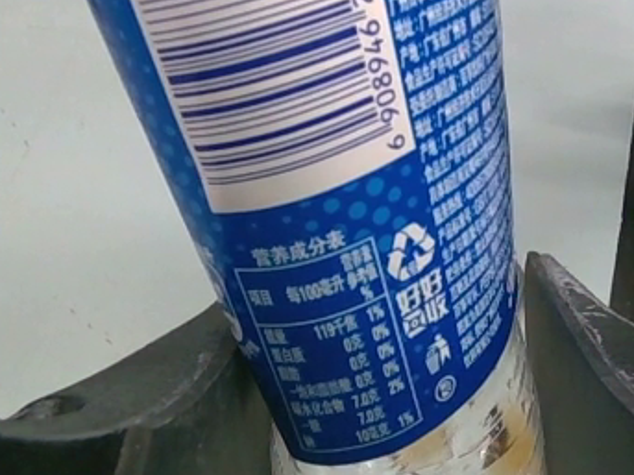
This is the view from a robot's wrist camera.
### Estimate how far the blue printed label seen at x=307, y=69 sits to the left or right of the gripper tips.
Left by 1.1 centimeters

